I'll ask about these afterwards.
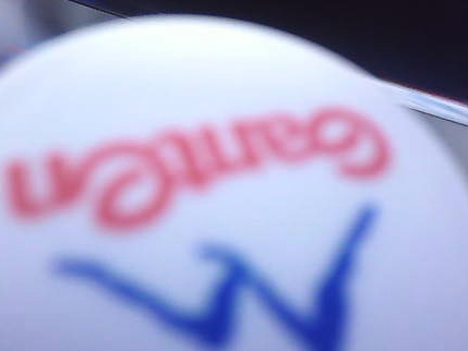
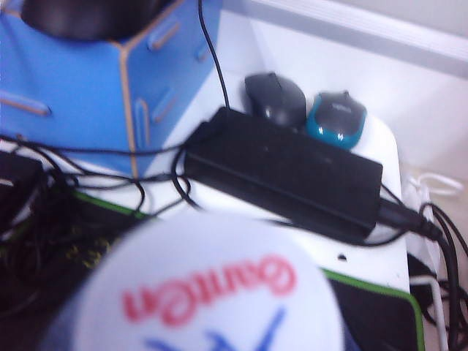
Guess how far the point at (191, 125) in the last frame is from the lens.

~32.9 centimeters

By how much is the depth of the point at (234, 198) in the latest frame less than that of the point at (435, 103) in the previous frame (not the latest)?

5.3 centimeters

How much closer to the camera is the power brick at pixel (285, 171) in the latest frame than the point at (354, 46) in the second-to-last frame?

6.5 centimeters

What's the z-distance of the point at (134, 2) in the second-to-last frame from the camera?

~42.7 centimeters

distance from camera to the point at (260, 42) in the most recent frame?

~37.7 centimeters

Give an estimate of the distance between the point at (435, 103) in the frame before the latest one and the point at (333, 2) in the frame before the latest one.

~9.5 centimeters

